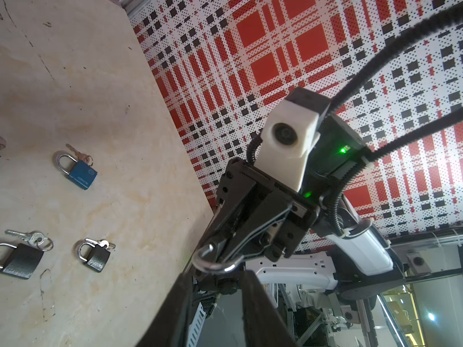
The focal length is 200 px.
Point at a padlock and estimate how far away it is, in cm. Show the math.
Position in the image: (82, 175)
Edges: (67, 177), (79, 160)
Span in pixels = √((79 - 67)² + (177 - 160)²) = 21 px
Actual span ≈ 3.2 cm
Distance from the camera = focal length · actual span / span in pixels = 200 · 3.2 / 21 = 30.5 cm
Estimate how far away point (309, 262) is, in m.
0.437
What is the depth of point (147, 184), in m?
0.473
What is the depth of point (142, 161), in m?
0.483
